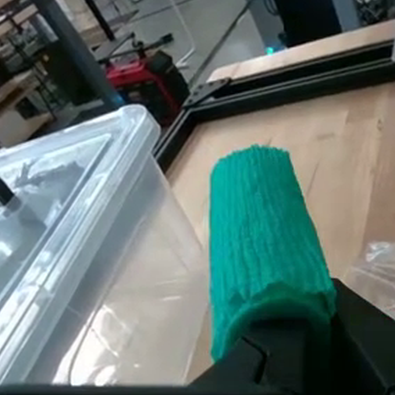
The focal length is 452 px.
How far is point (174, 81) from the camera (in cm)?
251.9
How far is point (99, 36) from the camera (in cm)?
404.7
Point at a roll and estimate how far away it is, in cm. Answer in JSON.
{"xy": [259, 241], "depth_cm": 9.8}
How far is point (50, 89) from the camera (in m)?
2.491
